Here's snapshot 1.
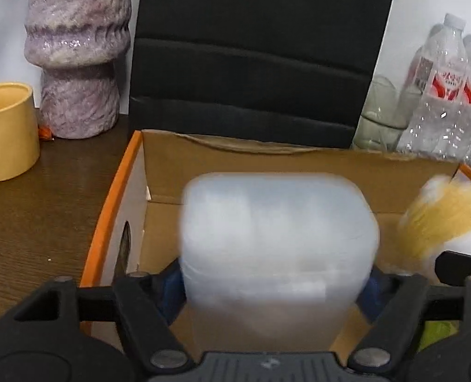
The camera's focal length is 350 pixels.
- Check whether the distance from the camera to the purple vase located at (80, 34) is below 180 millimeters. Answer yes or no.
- no
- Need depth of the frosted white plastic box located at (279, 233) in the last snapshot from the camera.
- 104 millimeters
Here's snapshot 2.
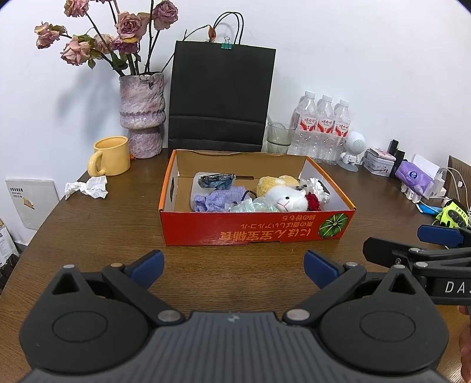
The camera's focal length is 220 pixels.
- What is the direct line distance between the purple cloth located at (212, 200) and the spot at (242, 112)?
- 277 millimeters
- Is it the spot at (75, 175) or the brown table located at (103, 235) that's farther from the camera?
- the spot at (75, 175)
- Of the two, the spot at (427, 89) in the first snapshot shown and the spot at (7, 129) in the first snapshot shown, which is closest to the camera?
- the spot at (7, 129) in the first snapshot shown
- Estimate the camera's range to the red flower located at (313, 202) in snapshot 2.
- 403 millimeters
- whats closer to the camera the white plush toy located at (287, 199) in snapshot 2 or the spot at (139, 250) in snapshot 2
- the spot at (139, 250) in snapshot 2
